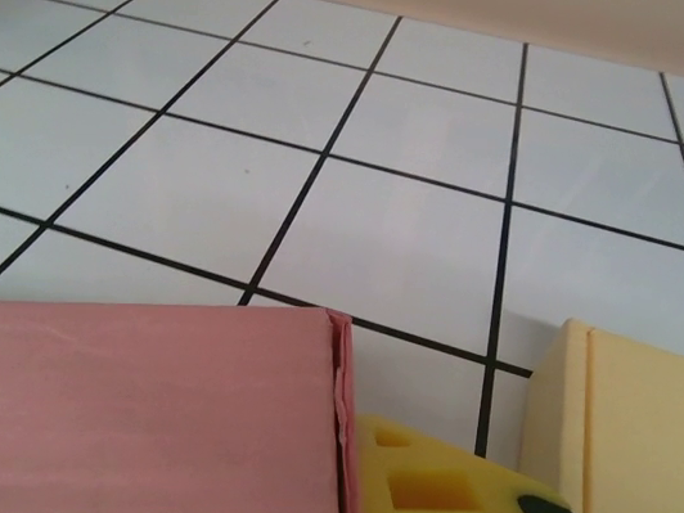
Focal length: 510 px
Depth of the pink panel near x=117, y=433 from the viewer?
[A] 22.2 cm [B] 7.3 cm [C] 12.7 cm [D] 4.2 cm
Answer: [B] 7.3 cm
Need depth of pixel x=530, y=284 from the camera.
[A] 22.7 cm [B] 5.1 cm [C] 47.7 cm [D] 10.8 cm
Answer: [A] 22.7 cm
Give the 3D distance separating pixel x=13, y=422 and the pink panel near x=117, y=433.
[A] 1.7 cm [B] 10.8 cm [C] 5.8 cm [D] 3.1 cm
Answer: [A] 1.7 cm
From the camera's point of view, is pixel x=561, y=198 more than 10 cm away?
[A] No [B] Yes
Answer: [B] Yes
Depth of pixel x=109, y=112 from the viewer?
[A] 45.4 cm [B] 28.3 cm
Answer: [B] 28.3 cm
